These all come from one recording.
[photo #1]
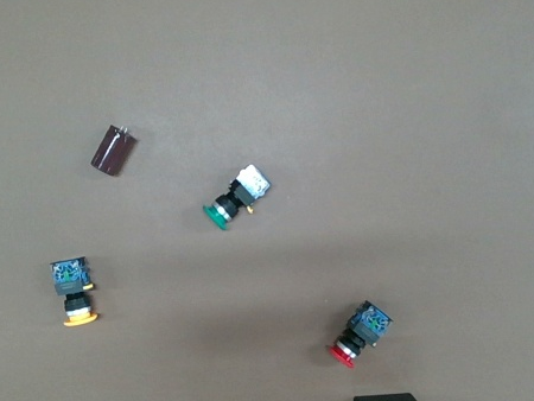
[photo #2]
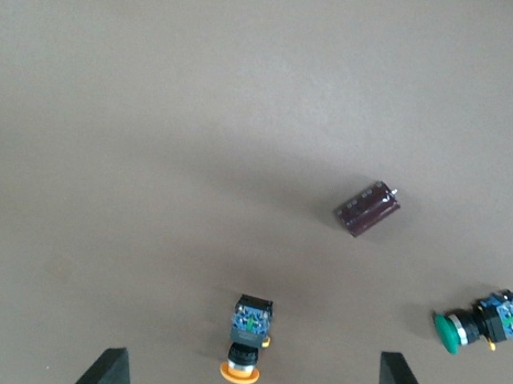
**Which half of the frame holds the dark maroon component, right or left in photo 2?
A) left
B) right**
B)

